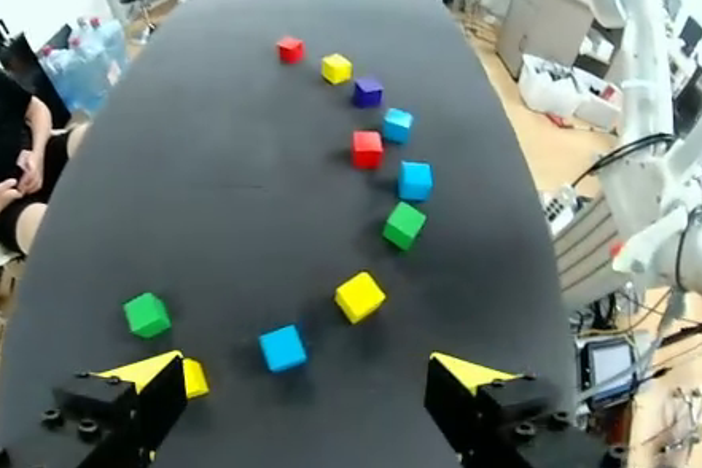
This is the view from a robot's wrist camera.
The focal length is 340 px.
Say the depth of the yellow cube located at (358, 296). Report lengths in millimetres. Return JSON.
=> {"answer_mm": 282}
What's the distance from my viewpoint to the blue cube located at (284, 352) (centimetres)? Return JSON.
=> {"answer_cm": 26.2}
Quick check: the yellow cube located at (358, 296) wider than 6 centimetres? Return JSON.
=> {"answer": false}
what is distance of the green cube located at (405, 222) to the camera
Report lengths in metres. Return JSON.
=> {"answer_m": 0.315}
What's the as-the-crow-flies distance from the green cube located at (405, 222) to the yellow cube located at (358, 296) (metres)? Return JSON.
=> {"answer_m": 0.090}
